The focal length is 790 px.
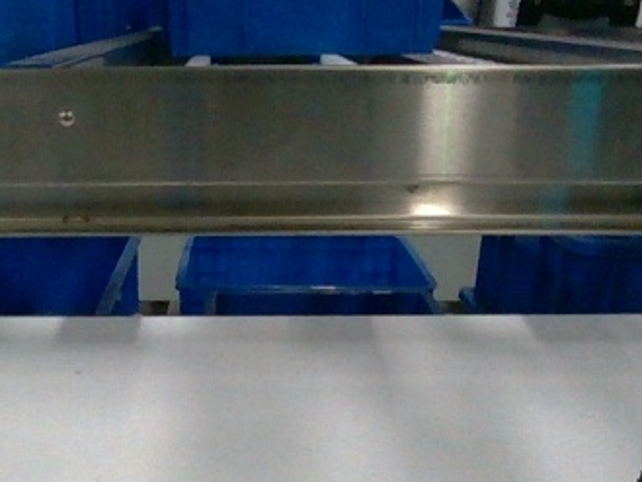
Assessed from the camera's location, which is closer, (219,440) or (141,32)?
(219,440)

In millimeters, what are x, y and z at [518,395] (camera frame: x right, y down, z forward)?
(120, 96, 494)

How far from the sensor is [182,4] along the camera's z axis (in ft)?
3.096

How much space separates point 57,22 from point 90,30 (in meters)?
0.118

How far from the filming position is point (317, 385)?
49.3 cm

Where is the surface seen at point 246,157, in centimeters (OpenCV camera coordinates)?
(-4.5, -4.9, 47.7)

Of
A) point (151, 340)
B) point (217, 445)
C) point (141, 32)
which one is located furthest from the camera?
point (141, 32)

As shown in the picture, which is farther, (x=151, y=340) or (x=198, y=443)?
(x=151, y=340)

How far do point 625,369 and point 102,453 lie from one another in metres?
0.336

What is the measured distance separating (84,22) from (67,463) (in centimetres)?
60.8

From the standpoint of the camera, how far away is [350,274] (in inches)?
62.67

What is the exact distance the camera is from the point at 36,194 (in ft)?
1.537

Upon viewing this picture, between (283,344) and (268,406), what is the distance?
2.85 inches

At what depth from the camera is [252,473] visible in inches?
16.30

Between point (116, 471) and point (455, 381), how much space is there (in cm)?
22.0

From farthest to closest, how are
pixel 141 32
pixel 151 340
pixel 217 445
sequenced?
pixel 141 32 > pixel 151 340 > pixel 217 445

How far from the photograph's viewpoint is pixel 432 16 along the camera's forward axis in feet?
3.272

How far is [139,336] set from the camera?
535 mm

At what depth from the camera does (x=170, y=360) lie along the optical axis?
0.511 meters

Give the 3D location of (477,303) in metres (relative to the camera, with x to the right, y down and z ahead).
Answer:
(0.225, 0.093, 1.180)

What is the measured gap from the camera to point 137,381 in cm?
48.4

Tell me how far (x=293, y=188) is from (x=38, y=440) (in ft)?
0.695
